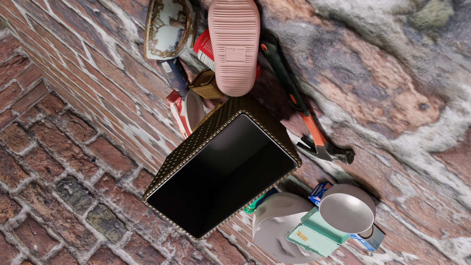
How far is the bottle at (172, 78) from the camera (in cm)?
99.6
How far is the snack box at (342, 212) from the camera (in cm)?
93.8
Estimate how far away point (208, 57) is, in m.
0.687
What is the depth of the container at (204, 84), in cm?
87.9
